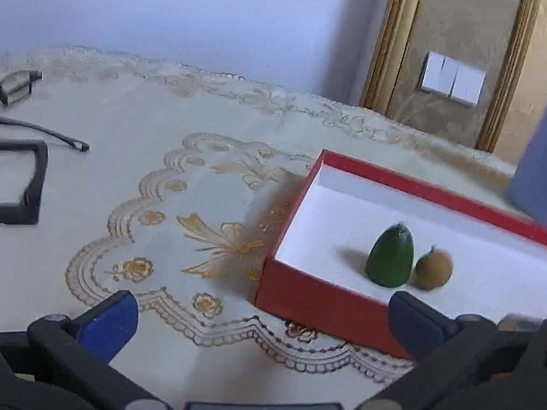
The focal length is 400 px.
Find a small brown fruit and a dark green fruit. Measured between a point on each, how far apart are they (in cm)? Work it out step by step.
Small brown fruit: pixel (432, 270), depth: about 25.1 cm
Dark green fruit: pixel (387, 266), depth: about 24.4 cm
Offset in the image plane: about 3.6 cm
Depth offset = 25.1 - 24.4 = 0.7 cm
Distance = sqrt(offset in the image plane^2 + depth offset^2) = sqrt(3.6^2 + 0.7^2) = 3.7 cm
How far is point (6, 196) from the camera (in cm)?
23.9
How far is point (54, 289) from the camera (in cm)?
18.5
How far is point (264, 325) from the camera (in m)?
0.20
